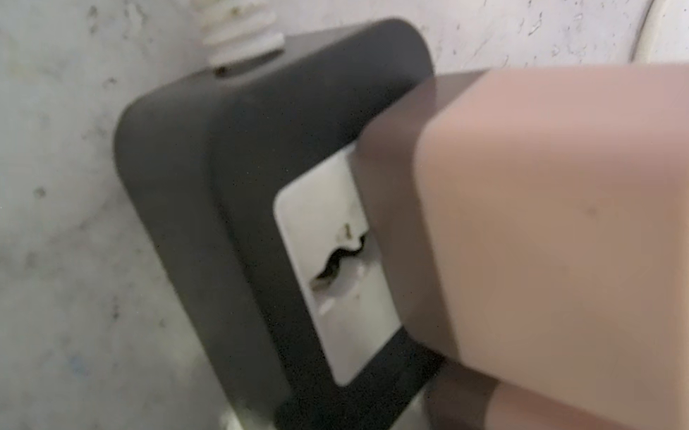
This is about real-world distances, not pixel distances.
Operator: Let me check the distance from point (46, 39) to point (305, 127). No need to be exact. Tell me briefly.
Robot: Approximately 41mm.
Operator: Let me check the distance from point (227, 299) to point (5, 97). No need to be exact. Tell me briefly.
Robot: Approximately 42mm.
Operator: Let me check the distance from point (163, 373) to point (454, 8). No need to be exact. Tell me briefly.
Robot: Approximately 118mm.
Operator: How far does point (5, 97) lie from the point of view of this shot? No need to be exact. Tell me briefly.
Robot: I'd say 68mm.
